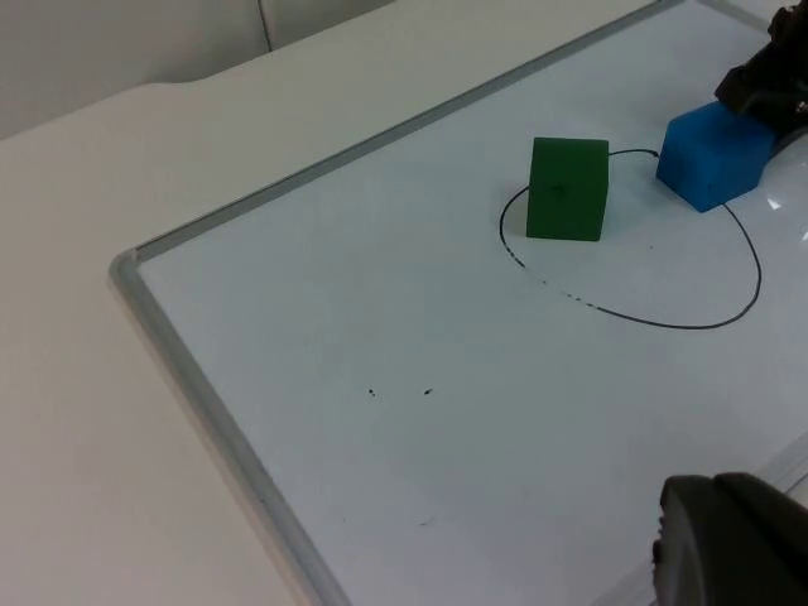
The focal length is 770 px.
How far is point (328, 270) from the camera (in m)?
0.532
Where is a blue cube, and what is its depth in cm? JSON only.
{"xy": [713, 154], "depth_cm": 51.1}
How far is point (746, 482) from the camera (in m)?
0.111
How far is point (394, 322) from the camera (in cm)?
49.8
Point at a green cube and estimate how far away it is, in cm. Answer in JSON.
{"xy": [567, 190], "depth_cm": 50.4}
